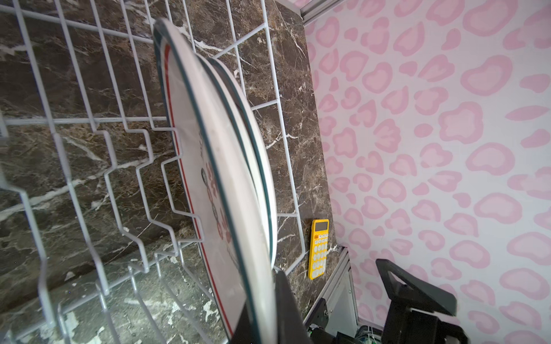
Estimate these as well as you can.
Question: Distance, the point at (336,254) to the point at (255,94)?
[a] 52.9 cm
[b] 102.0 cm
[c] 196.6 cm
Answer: [a] 52.9 cm

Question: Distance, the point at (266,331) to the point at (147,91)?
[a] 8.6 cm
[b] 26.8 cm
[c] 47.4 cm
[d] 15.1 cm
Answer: [b] 26.8 cm

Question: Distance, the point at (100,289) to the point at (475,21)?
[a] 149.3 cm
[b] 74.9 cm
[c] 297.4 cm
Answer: [b] 74.9 cm

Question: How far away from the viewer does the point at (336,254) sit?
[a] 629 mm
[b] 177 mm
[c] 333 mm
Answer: [a] 629 mm

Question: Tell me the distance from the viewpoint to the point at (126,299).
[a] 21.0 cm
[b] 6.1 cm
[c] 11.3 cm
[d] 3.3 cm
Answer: [a] 21.0 cm

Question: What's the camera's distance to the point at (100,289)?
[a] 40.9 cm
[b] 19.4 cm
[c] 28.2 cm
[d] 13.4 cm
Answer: [b] 19.4 cm

